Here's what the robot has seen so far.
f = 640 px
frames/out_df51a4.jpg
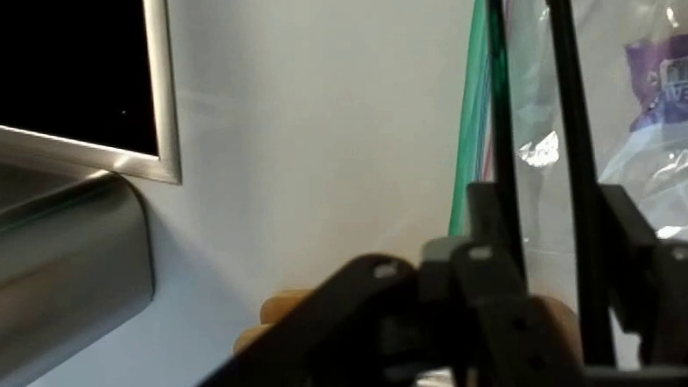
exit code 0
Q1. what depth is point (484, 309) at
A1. approximately 10.0 centimeters

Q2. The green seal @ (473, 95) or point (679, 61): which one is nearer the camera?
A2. point (679, 61)

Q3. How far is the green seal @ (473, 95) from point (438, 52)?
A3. approximately 3.7 centimeters

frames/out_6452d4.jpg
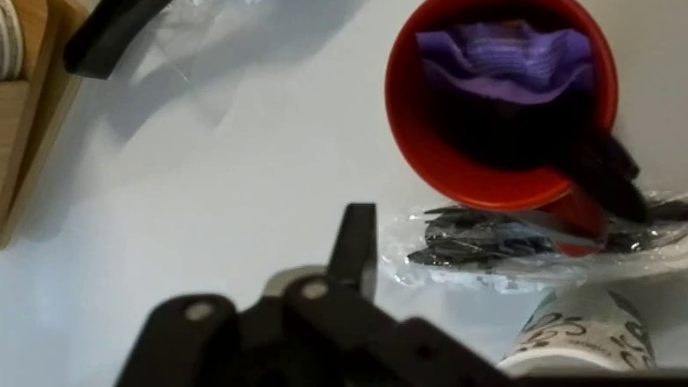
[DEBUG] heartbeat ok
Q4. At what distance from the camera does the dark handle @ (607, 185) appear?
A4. approximately 22.2 centimeters

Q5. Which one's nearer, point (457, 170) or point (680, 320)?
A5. point (457, 170)

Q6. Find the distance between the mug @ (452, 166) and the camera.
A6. approximately 26.6 centimeters

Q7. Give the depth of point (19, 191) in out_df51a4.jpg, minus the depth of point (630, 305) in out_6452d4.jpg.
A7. 15.5 centimeters

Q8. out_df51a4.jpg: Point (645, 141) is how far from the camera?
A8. approximately 29.8 centimeters

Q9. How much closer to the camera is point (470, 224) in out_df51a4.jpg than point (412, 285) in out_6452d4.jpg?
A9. 24.1 centimeters

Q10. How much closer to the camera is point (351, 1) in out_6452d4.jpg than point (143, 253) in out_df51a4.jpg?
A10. 14.1 centimeters

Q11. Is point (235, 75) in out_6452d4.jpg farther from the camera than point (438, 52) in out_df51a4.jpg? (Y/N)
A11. Y

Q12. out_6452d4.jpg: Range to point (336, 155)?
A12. approximately 38.8 centimeters

